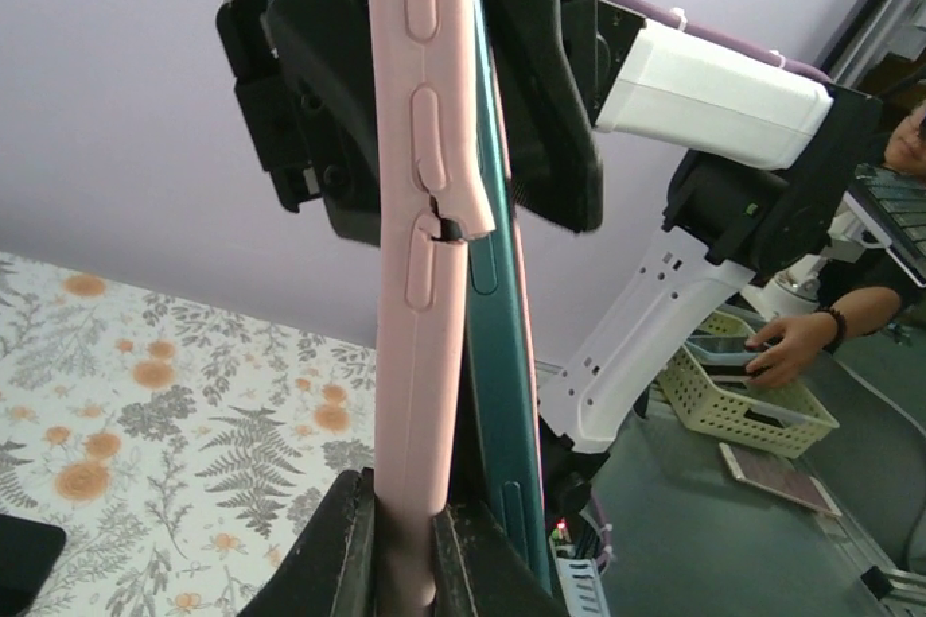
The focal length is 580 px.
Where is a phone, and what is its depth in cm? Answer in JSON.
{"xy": [758, 469], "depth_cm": 80.7}
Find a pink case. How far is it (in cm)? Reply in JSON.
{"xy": [421, 3], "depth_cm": 6.6}
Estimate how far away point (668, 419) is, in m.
0.85
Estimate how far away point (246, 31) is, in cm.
15.7
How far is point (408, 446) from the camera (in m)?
0.08
